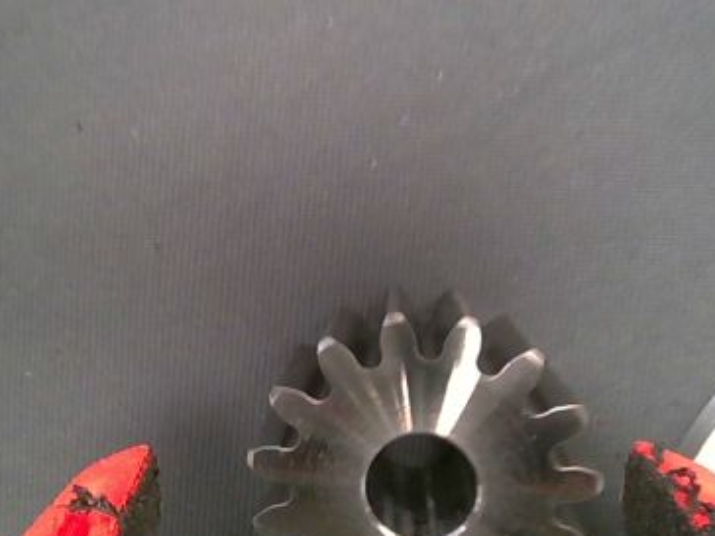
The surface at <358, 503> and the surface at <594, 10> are 87 millimeters apart.
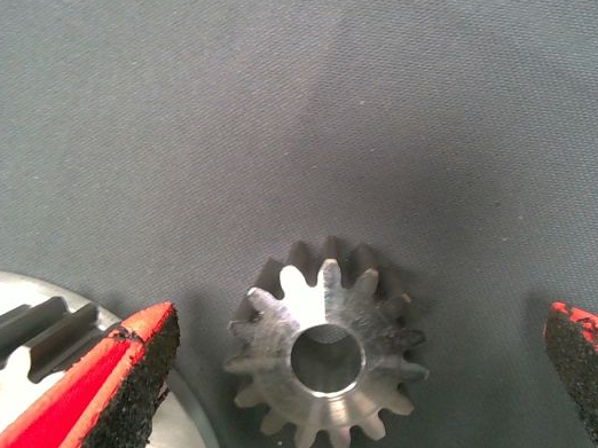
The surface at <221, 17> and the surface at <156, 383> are 83 millimeters apart.
